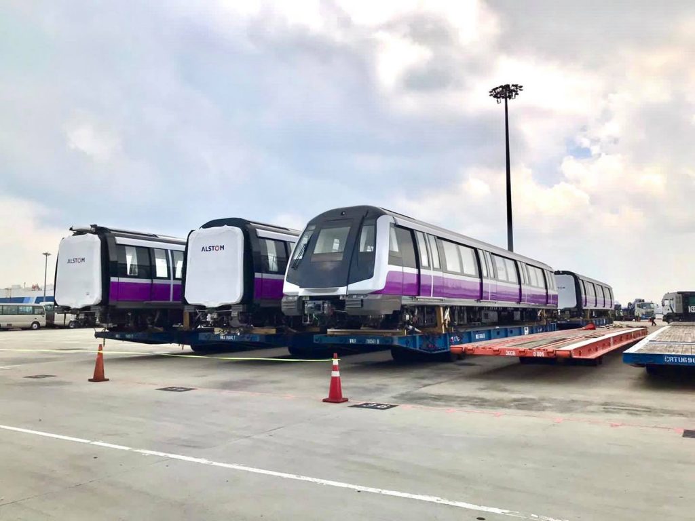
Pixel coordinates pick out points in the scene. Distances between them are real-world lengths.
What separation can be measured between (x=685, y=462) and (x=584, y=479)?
50.2 inches

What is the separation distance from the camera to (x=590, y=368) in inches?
565

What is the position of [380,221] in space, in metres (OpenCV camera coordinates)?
(0.74, -0.88, 12.70)

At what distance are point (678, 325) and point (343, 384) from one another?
16.2m

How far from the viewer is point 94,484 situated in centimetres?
508

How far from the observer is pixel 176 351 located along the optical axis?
21.4 meters

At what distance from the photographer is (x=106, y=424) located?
7715 mm

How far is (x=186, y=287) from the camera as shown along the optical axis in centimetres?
1580

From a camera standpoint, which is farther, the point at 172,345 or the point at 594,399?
the point at 172,345

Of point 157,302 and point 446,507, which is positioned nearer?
point 446,507

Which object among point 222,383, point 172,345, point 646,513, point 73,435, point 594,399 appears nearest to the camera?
point 646,513

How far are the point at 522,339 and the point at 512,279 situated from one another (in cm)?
643

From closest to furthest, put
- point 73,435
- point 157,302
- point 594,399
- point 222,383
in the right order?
point 73,435 → point 594,399 → point 222,383 → point 157,302

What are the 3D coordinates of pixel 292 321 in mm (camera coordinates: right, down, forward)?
(-1524, 1692, 15570)

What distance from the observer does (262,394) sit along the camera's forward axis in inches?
408

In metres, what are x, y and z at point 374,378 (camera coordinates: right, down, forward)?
(0.61, 2.63, 12.54)

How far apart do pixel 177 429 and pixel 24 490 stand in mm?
2554

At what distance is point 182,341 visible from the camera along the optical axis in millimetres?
16875

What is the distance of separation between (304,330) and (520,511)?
11.5 metres

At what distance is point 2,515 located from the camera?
4348 millimetres

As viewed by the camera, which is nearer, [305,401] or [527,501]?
[527,501]

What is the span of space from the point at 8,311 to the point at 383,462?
4334 cm

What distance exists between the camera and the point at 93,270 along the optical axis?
54.5 feet
